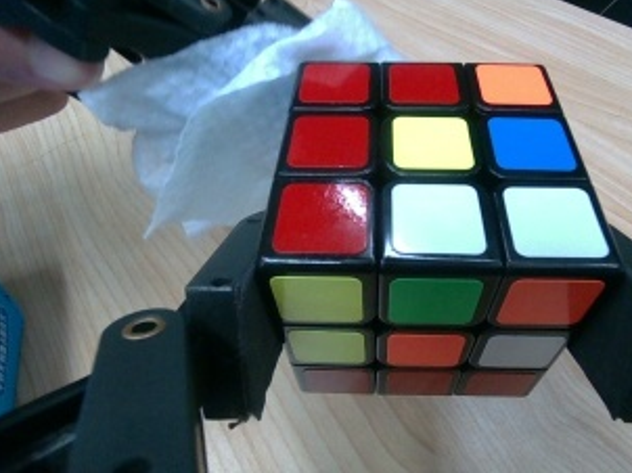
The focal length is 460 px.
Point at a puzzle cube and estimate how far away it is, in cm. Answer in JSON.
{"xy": [438, 264], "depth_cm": 6.1}
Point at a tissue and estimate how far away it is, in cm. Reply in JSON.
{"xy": [199, 101], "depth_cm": 10.9}
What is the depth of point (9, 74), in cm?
10.6
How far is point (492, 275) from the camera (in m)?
0.062
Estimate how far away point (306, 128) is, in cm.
7.9
